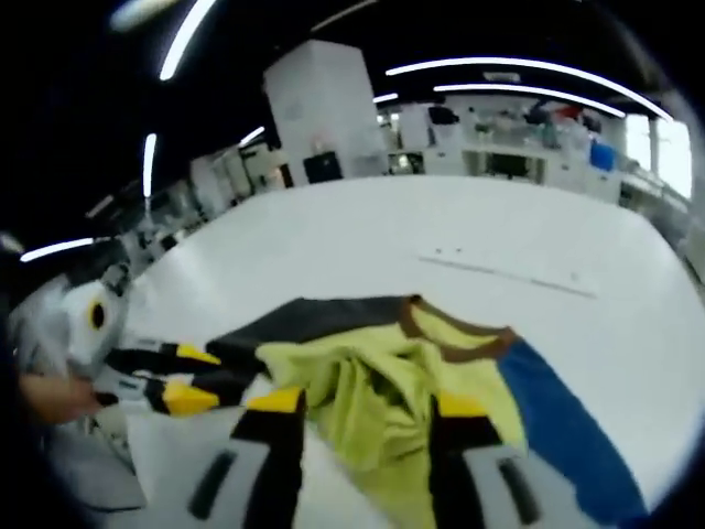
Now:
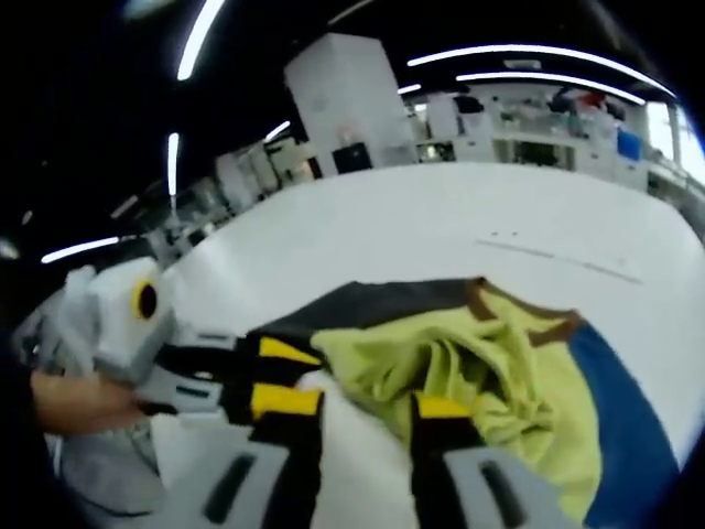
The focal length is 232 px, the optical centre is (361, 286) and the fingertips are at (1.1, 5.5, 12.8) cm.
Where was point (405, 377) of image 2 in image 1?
[324, 388]
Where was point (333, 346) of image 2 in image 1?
[273, 358]
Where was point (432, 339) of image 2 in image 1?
[343, 357]
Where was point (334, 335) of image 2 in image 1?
[273, 348]
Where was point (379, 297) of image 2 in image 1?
[322, 312]
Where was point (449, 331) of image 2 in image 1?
[358, 349]
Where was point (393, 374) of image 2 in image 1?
[313, 385]
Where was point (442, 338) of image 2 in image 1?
[351, 356]
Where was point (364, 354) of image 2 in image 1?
[299, 365]
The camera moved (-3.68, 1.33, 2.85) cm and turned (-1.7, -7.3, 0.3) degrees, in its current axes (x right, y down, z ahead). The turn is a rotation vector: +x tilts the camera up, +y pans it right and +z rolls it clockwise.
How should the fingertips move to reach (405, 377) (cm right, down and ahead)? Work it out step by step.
Same point in image 1: (324, 388)
Lens distortion: too large to triangulate
Depth by eye ≈ 15.3 cm
Right of the camera ≈ 3.1 cm
Down from the camera ≈ 6.4 cm
Offset = (right, down, depth) - fingertips = (3.1, 6.4, 15.3) - (1.1, 5.5, 12.8) = (2.0, 0.9, 2.5) cm
Between the fingers? no
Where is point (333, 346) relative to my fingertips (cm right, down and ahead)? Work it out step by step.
Same point in image 1: (273, 358)
Lens distortion: too large to triangulate
Depth by eye ≈ 21.0 cm
Right of the camera ≈ -2.6 cm
Down from the camera ≈ 5.6 cm
Offset = (right, down, depth) - fingertips = (-2.6, 5.6, 21.0) - (1.1, 5.5, 12.8) = (-3.7, 0.1, 8.2) cm
Between the fingers? no
